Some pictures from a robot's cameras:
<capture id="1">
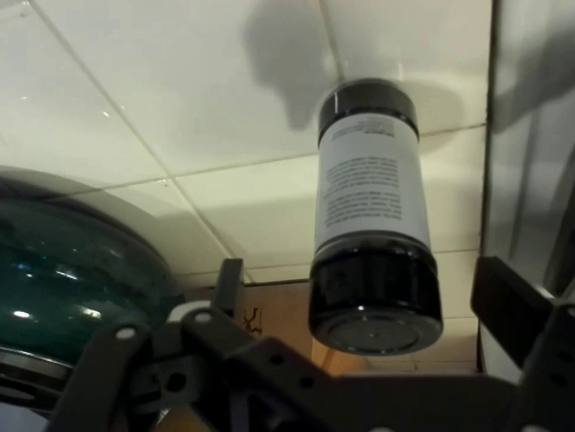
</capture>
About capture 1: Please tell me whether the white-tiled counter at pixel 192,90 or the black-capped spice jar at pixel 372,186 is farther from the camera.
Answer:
The white-tiled counter
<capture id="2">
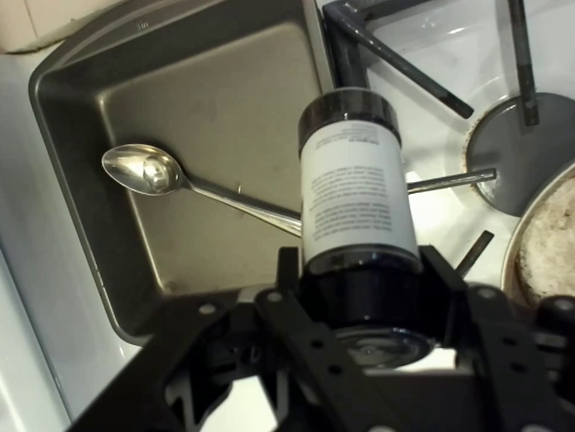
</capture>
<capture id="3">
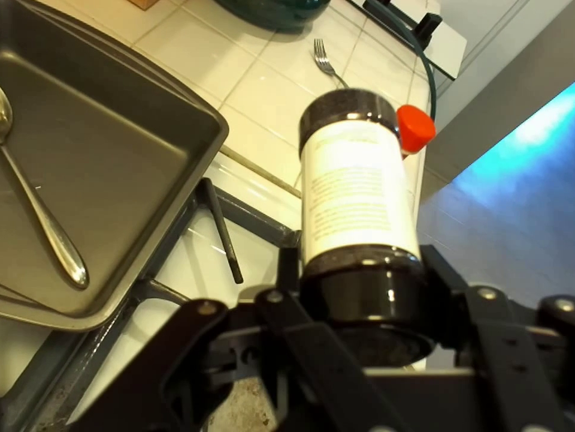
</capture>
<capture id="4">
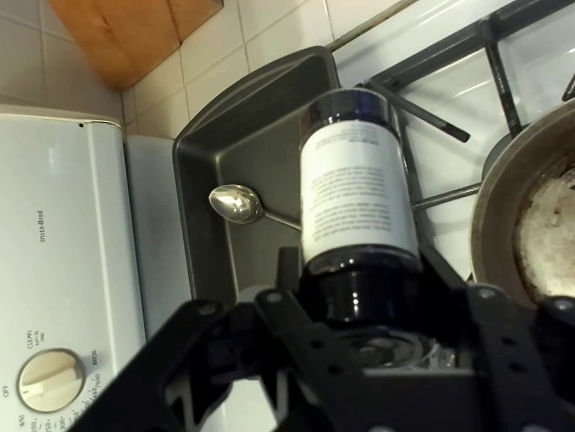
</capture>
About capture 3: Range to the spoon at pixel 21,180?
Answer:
About 313mm
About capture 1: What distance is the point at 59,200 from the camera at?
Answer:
About 288mm
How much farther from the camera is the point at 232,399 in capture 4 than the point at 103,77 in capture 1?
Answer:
301mm
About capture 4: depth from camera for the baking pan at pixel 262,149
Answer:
About 464mm
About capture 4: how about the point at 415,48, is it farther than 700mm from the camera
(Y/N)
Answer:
N
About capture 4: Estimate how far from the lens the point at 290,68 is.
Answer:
About 384mm
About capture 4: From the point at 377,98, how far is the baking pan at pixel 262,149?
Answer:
About 288mm
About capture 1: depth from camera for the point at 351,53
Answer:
About 184mm
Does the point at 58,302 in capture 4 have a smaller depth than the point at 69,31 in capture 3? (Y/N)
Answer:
N
